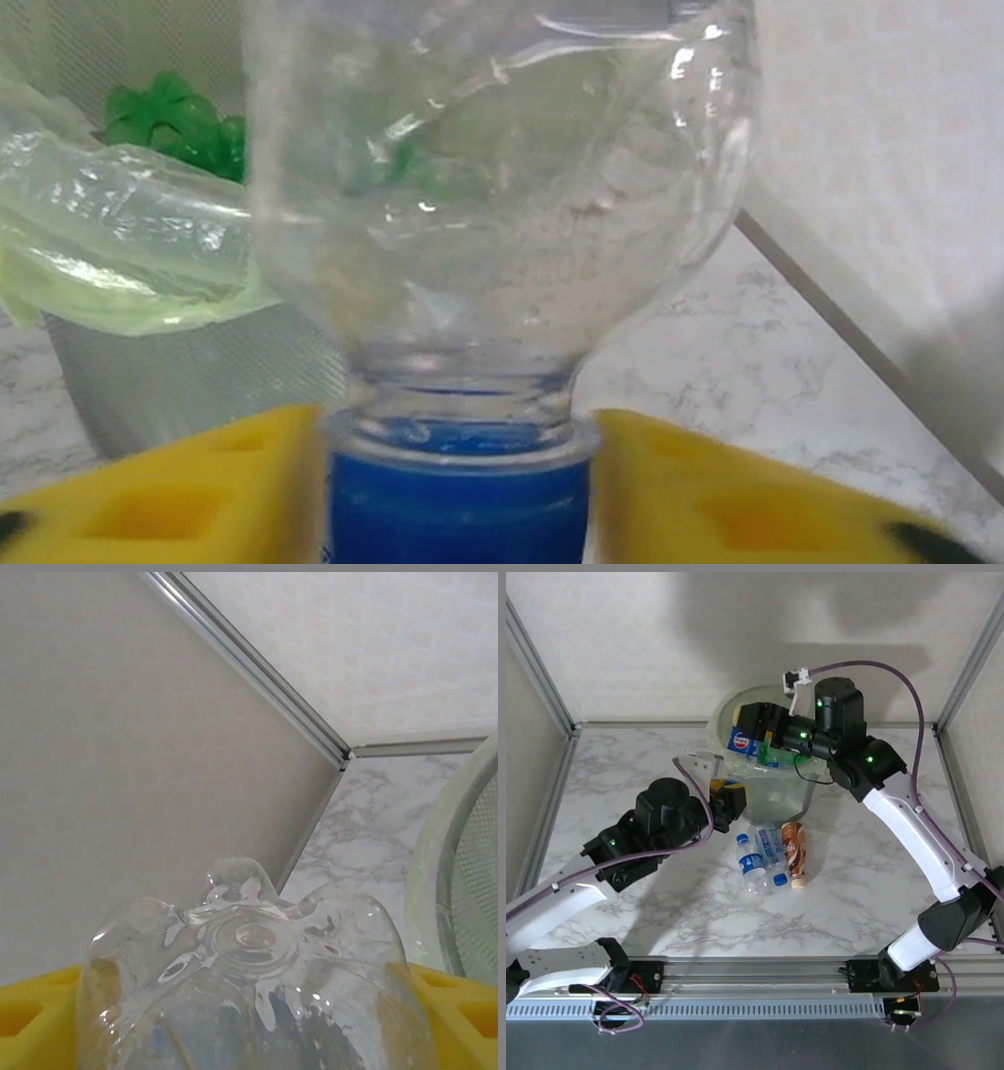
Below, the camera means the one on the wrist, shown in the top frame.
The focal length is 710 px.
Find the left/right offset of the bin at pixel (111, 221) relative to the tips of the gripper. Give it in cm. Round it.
left 9 cm
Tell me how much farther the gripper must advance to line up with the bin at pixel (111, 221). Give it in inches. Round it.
about 4 in
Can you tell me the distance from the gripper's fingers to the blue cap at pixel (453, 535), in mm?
about 27 mm
